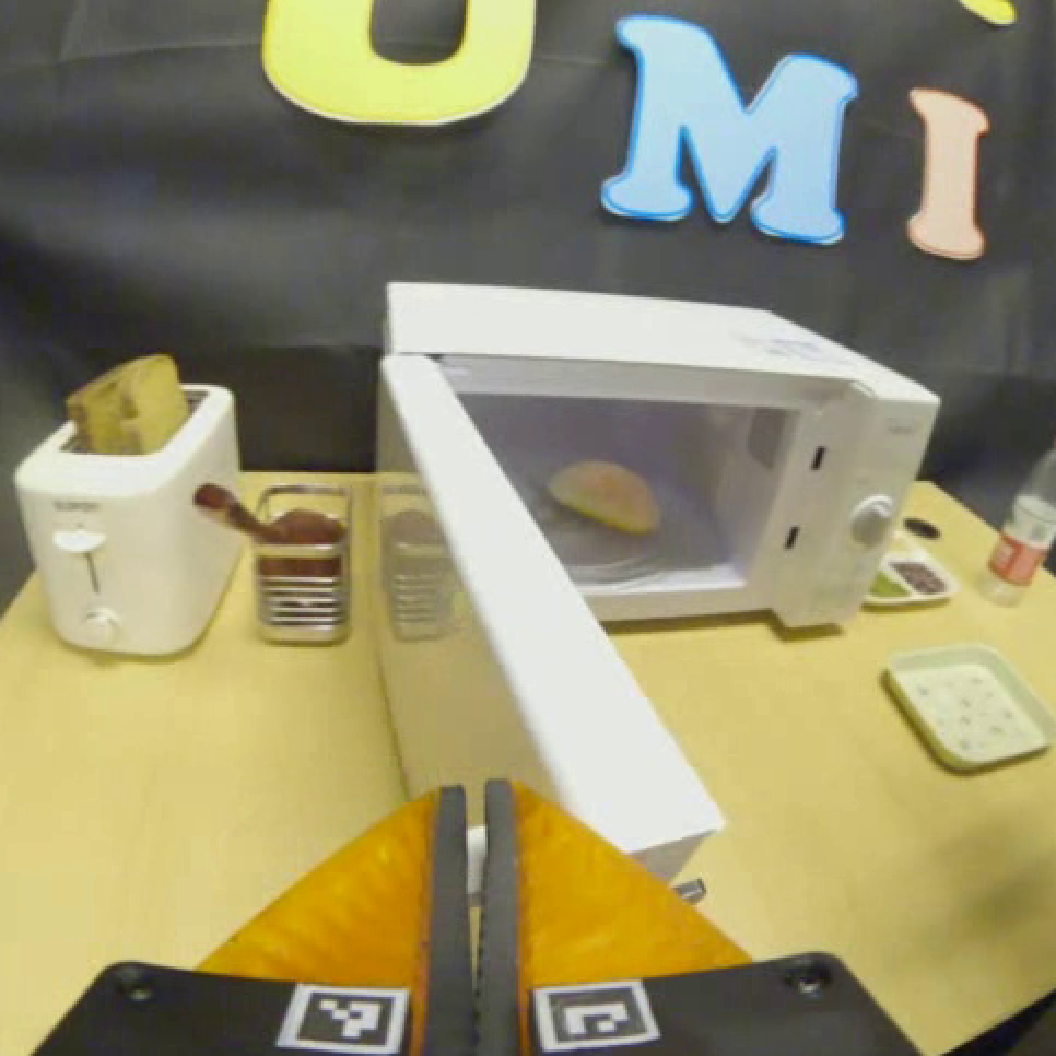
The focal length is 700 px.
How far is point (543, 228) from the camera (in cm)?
75.7
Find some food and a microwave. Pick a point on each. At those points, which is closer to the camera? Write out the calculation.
Food: pixel (604, 495), depth ≈ 67.3 cm
Microwave: pixel (534, 379), depth ≈ 46.0 cm
Comparison: 46.0 < 67.3
Closer: microwave
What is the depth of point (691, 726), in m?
0.493
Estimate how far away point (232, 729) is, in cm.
45.4
